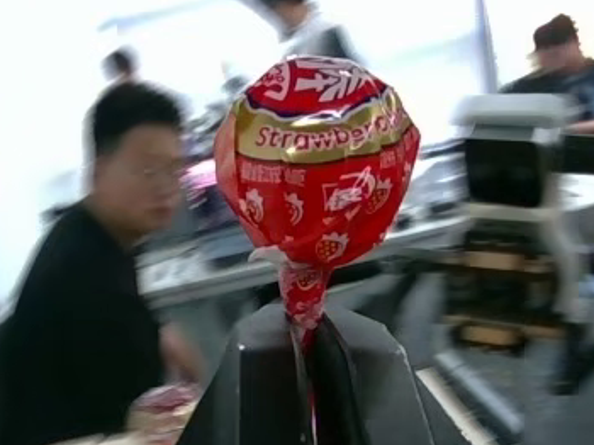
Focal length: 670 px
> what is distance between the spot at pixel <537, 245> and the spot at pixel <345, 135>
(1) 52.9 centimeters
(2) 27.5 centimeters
(2)
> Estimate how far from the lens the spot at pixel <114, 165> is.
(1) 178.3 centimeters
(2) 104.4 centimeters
(2)
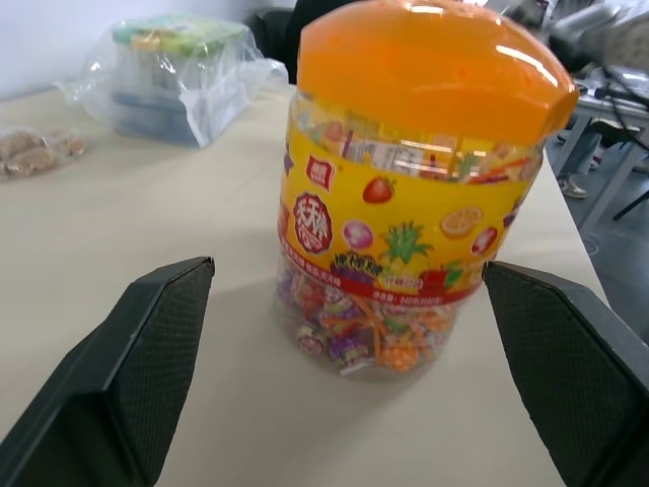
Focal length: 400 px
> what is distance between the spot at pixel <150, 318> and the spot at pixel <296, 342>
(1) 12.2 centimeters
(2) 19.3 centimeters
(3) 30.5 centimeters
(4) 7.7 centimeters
(2)
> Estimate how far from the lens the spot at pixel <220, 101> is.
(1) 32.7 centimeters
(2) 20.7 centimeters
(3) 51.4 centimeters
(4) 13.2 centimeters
(3)
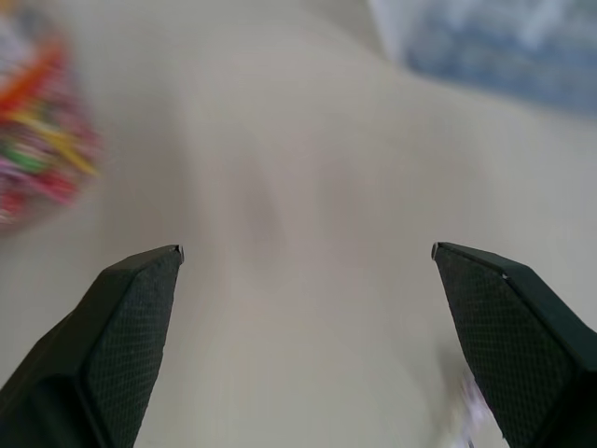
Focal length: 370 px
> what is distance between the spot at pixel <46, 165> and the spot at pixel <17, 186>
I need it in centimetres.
1.8 centimeters
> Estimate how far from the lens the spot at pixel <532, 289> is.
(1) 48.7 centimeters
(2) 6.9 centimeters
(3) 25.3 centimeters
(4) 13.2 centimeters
(2)
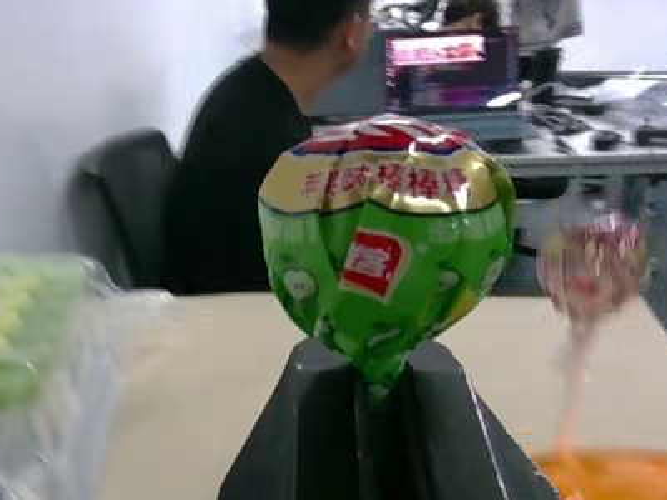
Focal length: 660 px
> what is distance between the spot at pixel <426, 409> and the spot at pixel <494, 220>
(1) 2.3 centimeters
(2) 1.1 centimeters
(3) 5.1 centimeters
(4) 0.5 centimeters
(1)
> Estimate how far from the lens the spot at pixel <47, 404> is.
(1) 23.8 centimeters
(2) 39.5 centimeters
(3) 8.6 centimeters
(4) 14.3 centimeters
(2)
